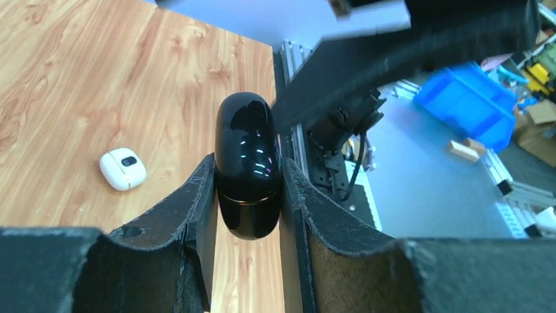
Tell me the width of the closed black charging case in the real world. Measure in centimeters. 2.2 centimetres.
What would the closed black charging case measure tip to tip in centimeters? 5.5 centimetres.
What distance separates the closed black charging case from the camera in centimeters? 11.9 centimetres.
